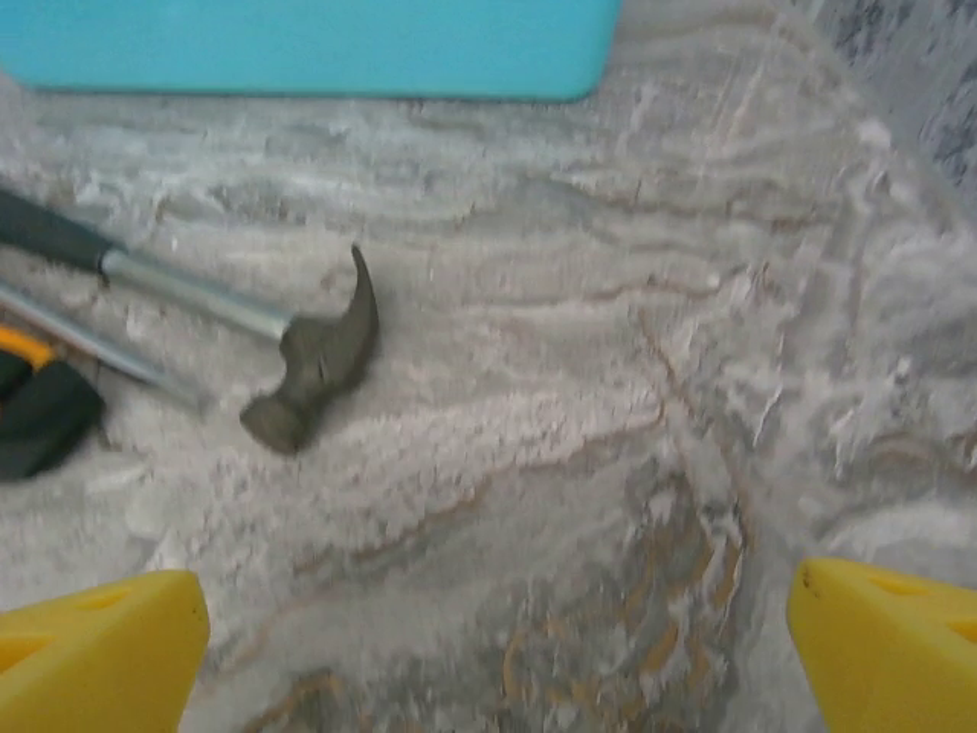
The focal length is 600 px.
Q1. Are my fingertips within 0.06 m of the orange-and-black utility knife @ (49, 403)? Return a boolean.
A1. false

